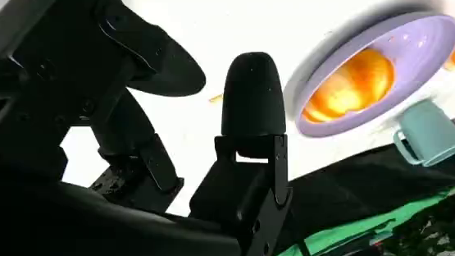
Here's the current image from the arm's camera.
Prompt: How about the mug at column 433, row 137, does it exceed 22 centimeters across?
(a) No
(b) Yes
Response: (a) No

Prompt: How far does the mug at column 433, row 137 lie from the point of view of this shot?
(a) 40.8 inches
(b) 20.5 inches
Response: (b) 20.5 inches

